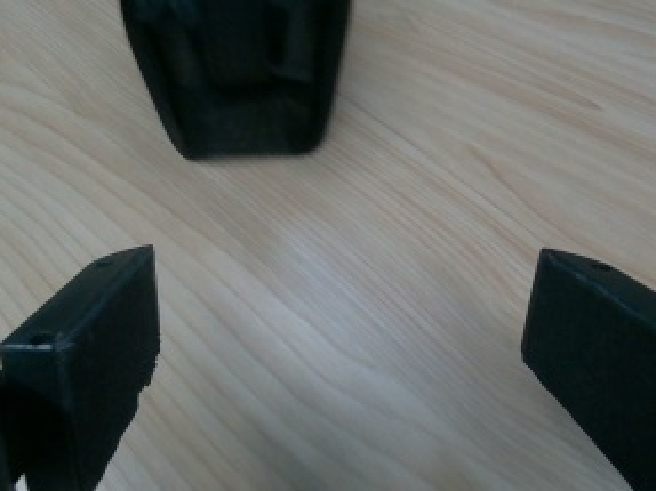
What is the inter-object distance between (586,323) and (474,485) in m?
0.060

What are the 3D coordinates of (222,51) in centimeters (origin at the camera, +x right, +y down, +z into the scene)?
(-3.3, -6.0, 15.3)

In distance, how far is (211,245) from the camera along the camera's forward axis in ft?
0.545

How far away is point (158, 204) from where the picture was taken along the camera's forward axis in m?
0.177

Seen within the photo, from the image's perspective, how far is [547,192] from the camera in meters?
0.184

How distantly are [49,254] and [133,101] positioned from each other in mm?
84

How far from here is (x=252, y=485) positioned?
0.121 m

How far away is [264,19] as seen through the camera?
148 mm

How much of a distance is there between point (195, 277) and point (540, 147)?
140mm

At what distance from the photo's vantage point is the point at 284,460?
0.411ft

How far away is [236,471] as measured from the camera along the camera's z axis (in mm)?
123

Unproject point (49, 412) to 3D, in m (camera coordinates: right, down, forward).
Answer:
(-0.038, 0.023, 0.064)

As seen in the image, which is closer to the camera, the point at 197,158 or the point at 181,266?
the point at 181,266

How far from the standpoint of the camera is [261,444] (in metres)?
0.127

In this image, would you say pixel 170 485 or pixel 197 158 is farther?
pixel 197 158

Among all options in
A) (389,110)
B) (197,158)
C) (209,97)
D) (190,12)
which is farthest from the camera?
(389,110)

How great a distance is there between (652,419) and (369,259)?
0.099m

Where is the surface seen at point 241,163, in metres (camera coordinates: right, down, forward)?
(-0.034, -0.032, 0.190)

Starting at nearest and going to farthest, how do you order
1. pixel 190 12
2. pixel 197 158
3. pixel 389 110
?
pixel 190 12 < pixel 197 158 < pixel 389 110

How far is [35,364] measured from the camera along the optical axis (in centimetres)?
6.2

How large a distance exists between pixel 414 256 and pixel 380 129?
0.211 feet

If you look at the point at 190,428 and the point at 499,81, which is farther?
the point at 499,81

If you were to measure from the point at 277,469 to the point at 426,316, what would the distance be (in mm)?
62
